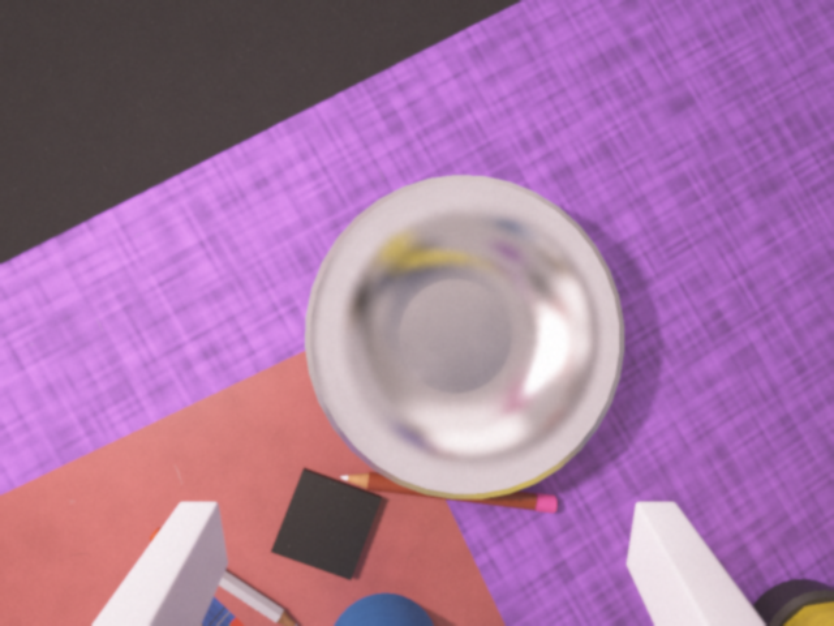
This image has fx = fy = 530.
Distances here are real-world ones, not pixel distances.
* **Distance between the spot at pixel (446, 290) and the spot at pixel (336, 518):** 15.6 centimeters
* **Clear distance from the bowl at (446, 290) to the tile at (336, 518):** 3.5 centimeters
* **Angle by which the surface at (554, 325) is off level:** 34°
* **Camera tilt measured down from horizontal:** 83°
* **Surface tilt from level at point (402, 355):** 3°
